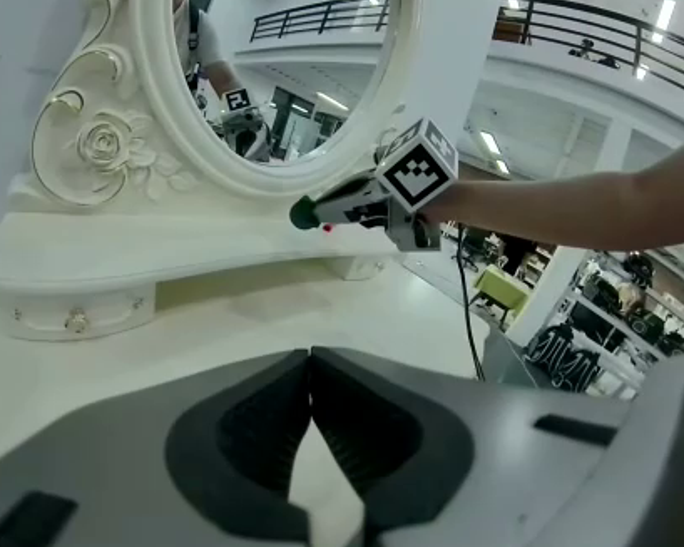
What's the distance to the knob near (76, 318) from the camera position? 17.0cm
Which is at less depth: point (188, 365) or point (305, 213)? point (188, 365)
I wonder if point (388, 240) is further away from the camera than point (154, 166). yes
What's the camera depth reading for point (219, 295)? 36.2cm
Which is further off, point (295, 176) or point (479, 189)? point (295, 176)
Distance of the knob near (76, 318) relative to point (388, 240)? 62.3cm
